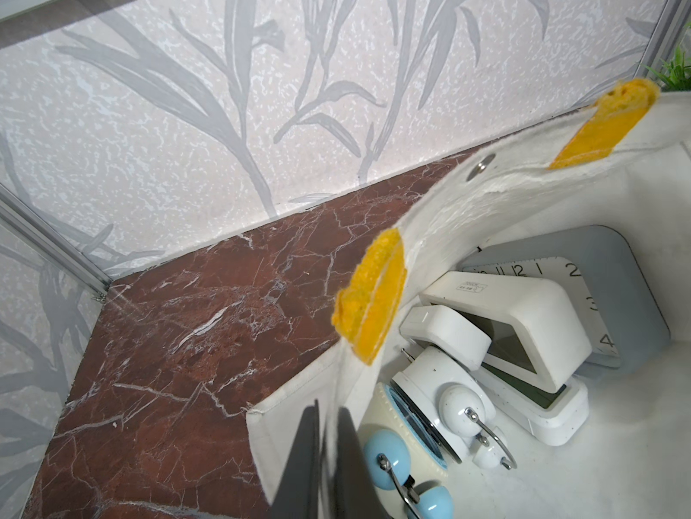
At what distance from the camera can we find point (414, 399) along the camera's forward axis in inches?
9.59

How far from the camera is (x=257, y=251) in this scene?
0.53 m

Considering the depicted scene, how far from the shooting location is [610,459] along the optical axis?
0.767ft

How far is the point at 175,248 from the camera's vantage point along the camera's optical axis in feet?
1.92

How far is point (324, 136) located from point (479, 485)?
0.51m

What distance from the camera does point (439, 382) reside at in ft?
0.81

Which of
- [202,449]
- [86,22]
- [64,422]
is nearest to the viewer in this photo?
[202,449]

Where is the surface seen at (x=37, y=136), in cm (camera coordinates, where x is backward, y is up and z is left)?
(-41.1, 17.5, 46.8)

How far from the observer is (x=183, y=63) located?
0.41 m

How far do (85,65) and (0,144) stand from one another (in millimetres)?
182

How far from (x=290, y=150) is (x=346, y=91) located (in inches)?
5.40

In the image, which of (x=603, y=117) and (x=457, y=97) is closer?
(x=603, y=117)

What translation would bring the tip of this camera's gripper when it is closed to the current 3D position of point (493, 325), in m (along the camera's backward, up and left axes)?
(-0.153, -0.001, -0.127)

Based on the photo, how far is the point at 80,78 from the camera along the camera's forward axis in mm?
387

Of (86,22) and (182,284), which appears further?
(182,284)

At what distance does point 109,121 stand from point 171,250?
24.1cm

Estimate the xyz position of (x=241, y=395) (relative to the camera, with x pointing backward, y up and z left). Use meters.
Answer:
(-0.363, -0.162, 0.133)

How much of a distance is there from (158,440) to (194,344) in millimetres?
120

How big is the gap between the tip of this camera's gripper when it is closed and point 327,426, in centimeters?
1.6

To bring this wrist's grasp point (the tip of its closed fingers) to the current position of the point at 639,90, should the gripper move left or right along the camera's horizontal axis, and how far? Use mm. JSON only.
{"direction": "right", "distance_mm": 132}

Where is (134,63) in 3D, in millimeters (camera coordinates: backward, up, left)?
(-395, 262, 301)

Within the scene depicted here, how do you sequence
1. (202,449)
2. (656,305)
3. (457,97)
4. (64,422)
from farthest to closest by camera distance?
1. (457,97)
2. (64,422)
3. (202,449)
4. (656,305)

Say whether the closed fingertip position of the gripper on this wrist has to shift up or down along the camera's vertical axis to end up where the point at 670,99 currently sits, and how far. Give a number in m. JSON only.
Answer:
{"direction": "up", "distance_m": 0.117}

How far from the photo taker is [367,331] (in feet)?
0.29

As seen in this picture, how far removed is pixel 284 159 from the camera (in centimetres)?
54.8

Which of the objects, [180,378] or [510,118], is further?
[510,118]

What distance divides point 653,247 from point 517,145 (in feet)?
0.53
